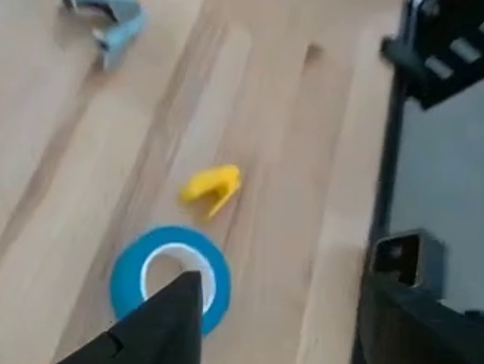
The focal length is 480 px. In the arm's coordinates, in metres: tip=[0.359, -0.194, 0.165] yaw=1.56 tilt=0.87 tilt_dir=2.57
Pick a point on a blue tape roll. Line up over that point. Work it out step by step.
Blue tape roll: at (175, 242)
Where the gripper would land: (80, 341)
Gap right in the picture ≈ 0.039 m
Gap up in the picture ≈ 0.052 m
Picture right, in the arm's axes = (cos(yaw), sin(yaw)) = (cos(1.56), sin(1.56)) = (0.011, 1.000)
Picture up, in the arm's axes = (-sin(yaw), cos(yaw)) = (-1.000, 0.011)
Move = gap right × picture right + gap up × picture up = 0.039 × (0.011, 1.000) + 0.052 × (-1.000, 0.011) = (-0.052, 0.040) m
Target = tip + move = (0.359, -0.194) + (-0.052, 0.040) = (0.307, -0.154) m
Length of the move = √((-0.052)² + 0.040²) = 0.066 m
Lined up already (within 0.02 m)? 0.066 ≥ 0.02, so no
